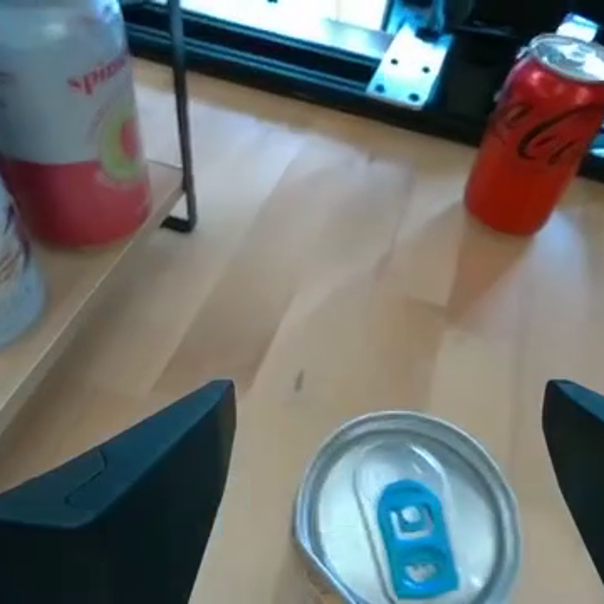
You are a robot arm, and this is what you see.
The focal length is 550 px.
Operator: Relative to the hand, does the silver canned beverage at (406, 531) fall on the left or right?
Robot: Right.
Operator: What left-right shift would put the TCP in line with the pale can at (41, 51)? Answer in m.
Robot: 0.118 m left.
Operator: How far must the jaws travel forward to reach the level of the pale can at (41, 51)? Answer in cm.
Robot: 11.9 cm.
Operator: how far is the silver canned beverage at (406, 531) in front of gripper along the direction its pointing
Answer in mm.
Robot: 98 mm.
